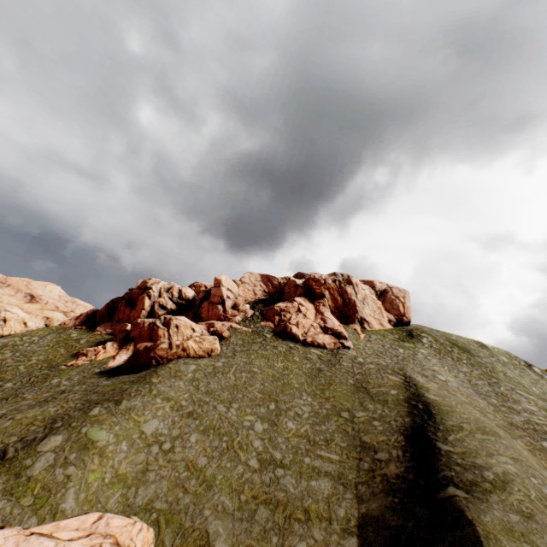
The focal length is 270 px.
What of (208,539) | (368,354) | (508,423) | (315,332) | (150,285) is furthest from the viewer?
(150,285)

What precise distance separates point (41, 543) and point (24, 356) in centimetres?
3815

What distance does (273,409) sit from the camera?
87.5 feet

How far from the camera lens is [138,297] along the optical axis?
53.6 metres

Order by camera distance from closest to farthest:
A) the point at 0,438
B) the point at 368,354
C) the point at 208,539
the point at 208,539, the point at 0,438, the point at 368,354

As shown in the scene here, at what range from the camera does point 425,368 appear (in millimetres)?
38125

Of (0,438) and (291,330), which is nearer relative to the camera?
(0,438)

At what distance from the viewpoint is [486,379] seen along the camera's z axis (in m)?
40.4

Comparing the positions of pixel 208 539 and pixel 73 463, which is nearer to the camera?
pixel 208 539

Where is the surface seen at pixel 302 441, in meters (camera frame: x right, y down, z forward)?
(2.40, 14.08, 22.92)

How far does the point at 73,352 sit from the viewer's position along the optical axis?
133 ft

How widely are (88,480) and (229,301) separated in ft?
116

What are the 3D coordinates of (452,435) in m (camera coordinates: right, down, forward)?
(13.18, 11.92, 20.12)

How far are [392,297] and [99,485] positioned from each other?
187ft

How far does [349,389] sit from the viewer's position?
31.3 meters

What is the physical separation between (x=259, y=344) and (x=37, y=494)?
26.7 meters

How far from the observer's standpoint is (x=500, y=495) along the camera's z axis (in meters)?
14.1

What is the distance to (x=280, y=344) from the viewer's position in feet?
133

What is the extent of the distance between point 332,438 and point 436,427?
8136 millimetres

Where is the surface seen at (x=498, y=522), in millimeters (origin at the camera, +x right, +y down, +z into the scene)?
(10184, 11266, 12367)

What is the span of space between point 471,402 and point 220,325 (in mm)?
34589

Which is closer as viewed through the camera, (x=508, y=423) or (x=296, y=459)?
(x=296, y=459)

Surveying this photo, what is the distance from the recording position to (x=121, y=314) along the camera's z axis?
5166 cm
